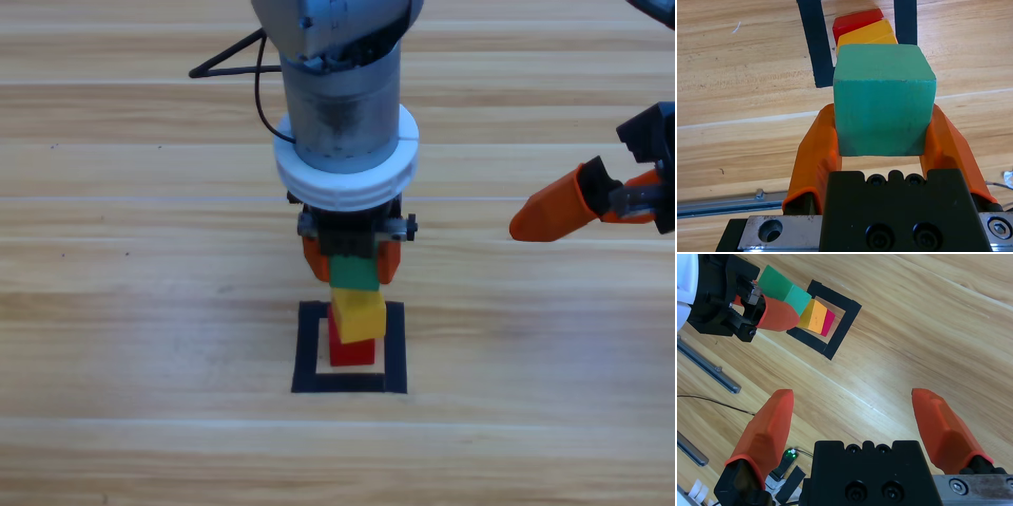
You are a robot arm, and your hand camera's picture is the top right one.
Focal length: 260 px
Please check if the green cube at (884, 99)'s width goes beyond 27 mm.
yes

